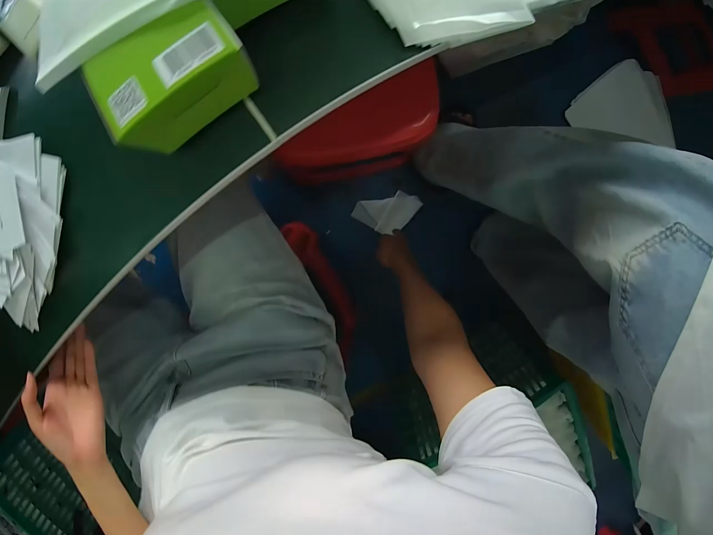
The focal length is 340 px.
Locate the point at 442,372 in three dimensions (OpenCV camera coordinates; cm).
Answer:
(9.2, 10.9, 34.0)

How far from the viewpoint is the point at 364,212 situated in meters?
0.91

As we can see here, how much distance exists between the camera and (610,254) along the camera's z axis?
24.9 cm

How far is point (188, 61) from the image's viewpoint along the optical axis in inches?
4.03

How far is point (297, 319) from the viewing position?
1.288 ft

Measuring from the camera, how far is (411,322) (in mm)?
467

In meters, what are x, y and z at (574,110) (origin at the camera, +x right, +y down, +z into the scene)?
(0.661, -0.482, 0.802)

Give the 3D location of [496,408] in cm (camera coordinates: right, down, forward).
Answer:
(11.8, 11.4, 25.1)

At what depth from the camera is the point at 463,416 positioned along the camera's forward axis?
267 millimetres

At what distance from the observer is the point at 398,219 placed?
0.92 meters

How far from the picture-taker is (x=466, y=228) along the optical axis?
3.014 feet

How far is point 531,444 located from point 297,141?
0.42m

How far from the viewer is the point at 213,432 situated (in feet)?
0.89
